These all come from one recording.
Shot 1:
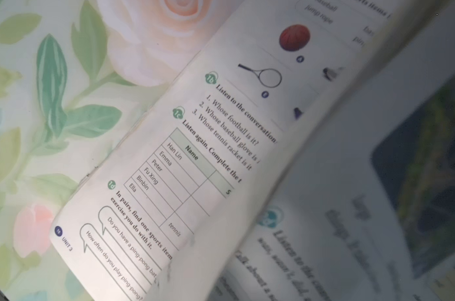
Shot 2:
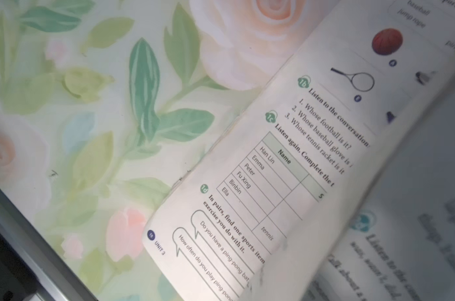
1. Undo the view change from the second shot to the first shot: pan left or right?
Left
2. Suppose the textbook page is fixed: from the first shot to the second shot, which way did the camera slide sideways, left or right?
Left
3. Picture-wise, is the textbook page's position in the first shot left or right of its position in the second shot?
Left
